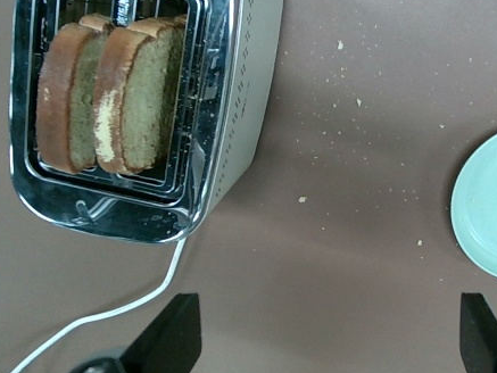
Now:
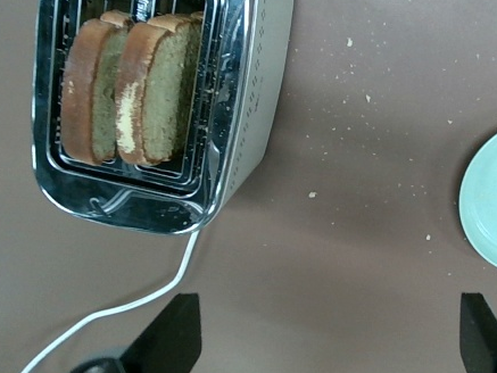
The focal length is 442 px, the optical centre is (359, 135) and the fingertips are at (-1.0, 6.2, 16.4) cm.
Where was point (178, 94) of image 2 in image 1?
[161, 100]
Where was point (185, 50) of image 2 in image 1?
[168, 55]
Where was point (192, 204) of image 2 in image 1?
[176, 212]
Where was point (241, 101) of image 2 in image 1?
[226, 108]
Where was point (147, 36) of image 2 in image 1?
[126, 42]
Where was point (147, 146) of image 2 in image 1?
[127, 154]
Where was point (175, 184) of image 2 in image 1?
[158, 192]
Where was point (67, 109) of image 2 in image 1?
[43, 117]
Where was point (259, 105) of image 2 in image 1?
[246, 110]
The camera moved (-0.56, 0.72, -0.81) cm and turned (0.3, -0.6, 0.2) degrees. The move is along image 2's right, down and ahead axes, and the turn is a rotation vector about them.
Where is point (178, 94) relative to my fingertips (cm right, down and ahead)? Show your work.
Match in image 1: (161, 100)
Lens distortion: small
With the camera's turn undone = (161, 100) rotated by (-0.3, 0.6, -0.2) degrees = (166, 103)
Parallax in x = 166 − 178 = -12 px
Pixels from centre = 166 − 359 = -193 px
Depth = (focal length × move right − pixels from centre × move ahead) / parallax = (442 × (-0.56) − (-193) × (-0.81)) / (-12) = (-247.52 − 156.33) / (-12) = -403.85 / (-12) = 33.7 cm
Right of the camera = (x − centre x) × depth / focal length = (178 − 359) × 33.7 / 442 = -13.8 cm
Down from the camera = (y − centre y) × depth / focal length = (94 − 135) × 33.7 / 442 = -3.1 cm
Offset = (right, down, depth) − fingertips = (-13.8, -3.1, 33.7) − (-1.0, 6.2, 16.4) = (-12.8, -9.3, 17.3) cm
Between the fingers? no
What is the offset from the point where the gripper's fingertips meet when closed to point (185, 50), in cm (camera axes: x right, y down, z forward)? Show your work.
Match in image 1: (168, 55)
Lens distortion: small
With the camera's turn undone = (168, 55) rotated by (-0.3, 0.6, -0.2) degrees = (173, 58)
Parallax in x = 173 − 185 = -12 px
Pixels from centre = 173 − 359 = -186 px
Depth = (focal length × move right − pixels from centre × move ahead) / parallax = (442 × (-0.56) − (-186) × (-0.81)) / (-12) = (-247.52 − 150.66) / (-12) = -398.18 / (-12) = 33.2 cm
Right of the camera = (x − centre x) × depth / focal length = (185 − 359) × 33.2 / 442 = -13.1 cm
Down from the camera = (y − centre y) × depth / focal length = (50 − 135) × 33.2 / 442 = -6.4 cm
Offset = (right, down, depth) − fingertips = (-13.1, -6.4, 33.2) − (-1.0, 6.2, 16.4) = (-12.1, -12.6, 16.8) cm
Between the fingers? no
